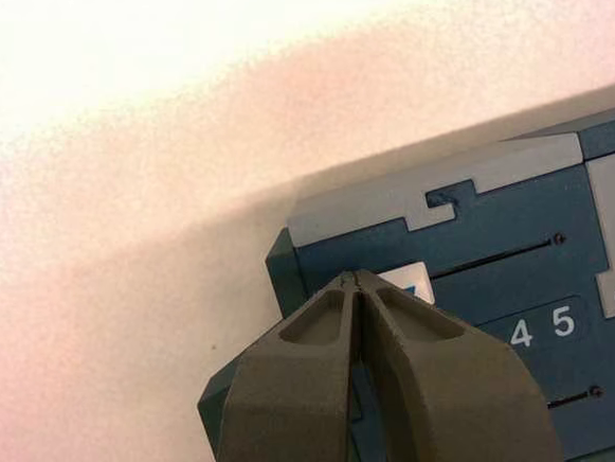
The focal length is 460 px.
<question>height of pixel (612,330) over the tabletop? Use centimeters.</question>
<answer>about 8.6 centimetres</answer>
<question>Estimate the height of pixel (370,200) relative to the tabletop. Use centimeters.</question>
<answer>about 8.6 centimetres</answer>
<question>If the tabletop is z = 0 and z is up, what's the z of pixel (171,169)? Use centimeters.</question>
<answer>about 0.0 centimetres</answer>
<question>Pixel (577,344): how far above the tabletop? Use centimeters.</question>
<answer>about 8.6 centimetres</answer>
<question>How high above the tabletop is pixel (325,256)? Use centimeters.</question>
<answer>about 8.7 centimetres</answer>
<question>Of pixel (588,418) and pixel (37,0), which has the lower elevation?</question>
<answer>pixel (37,0)</answer>
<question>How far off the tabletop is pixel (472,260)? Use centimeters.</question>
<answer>about 8.7 centimetres</answer>
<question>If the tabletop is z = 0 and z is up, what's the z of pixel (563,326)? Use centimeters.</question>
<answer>about 8.6 centimetres</answer>
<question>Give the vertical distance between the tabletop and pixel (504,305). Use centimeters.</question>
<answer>about 8.7 centimetres</answer>
